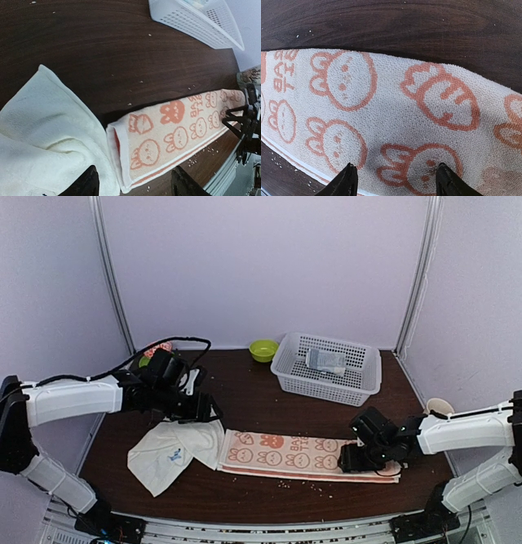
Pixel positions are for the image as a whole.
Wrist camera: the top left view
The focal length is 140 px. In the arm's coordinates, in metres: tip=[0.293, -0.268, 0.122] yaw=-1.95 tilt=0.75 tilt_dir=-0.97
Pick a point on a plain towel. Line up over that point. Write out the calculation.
Plain towel: at (45, 134)
Spot straight below the gripper: (101, 149)
Error right in the picture ≈ -0.080 m
Error up in the picture ≈ 0.020 m
Picture right, in the arm's axes = (cos(yaw), sin(yaw)) = (cos(-1.95), sin(-1.95)) = (-0.370, -0.929)
Picture up, in the arm's axes = (-sin(yaw), cos(yaw)) = (0.929, -0.370)
Move = error right × picture right + error up × picture up = -0.080 × (-0.370, -0.929) + 0.020 × (0.929, -0.370) = (0.048, 0.067) m
Goal = tip + move = (0.293, -0.268) + (0.048, 0.067) = (0.341, -0.201) m
Distance to move = √(0.048² + 0.067²) = 0.082 m
Lined up to begin with (within 0.02 m)? 0.082 ≥ 0.02, so no
